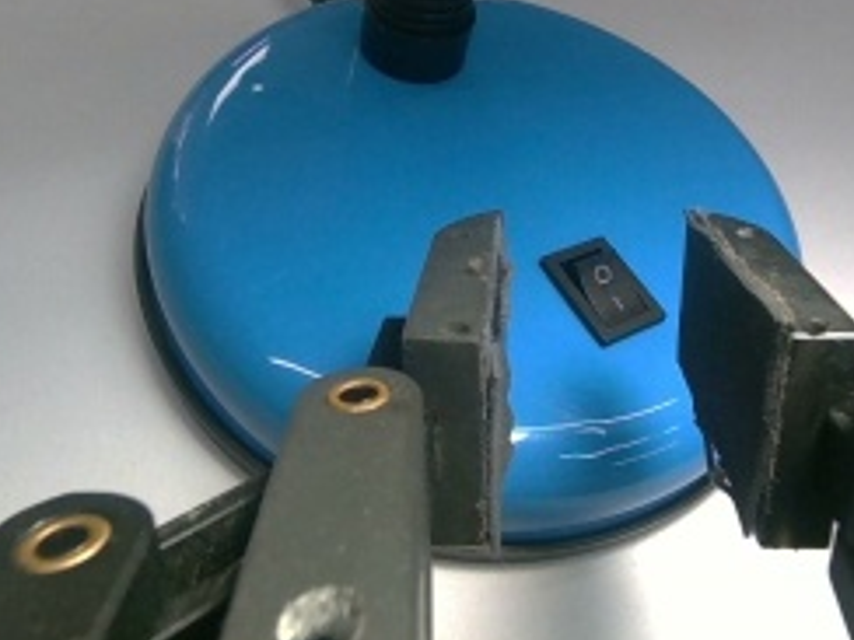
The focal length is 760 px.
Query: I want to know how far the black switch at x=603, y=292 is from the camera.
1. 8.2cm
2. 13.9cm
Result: 2.
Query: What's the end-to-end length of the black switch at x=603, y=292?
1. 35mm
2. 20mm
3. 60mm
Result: 2.
